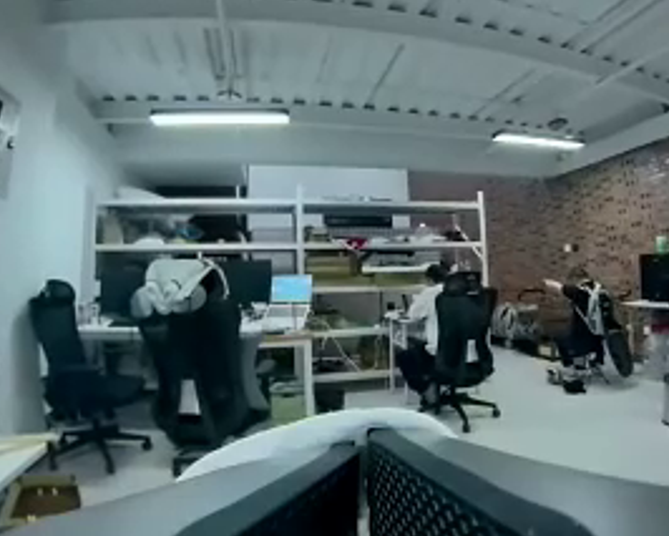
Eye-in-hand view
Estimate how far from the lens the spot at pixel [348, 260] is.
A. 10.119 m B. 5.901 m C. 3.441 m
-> C
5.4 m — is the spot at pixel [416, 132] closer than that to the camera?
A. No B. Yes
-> B
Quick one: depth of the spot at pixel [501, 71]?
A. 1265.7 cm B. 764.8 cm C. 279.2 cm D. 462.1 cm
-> C
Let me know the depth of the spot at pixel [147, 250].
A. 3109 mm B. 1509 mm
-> A
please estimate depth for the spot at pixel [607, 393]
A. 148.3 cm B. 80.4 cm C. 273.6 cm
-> C
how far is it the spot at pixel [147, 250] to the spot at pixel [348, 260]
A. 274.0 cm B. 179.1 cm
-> B
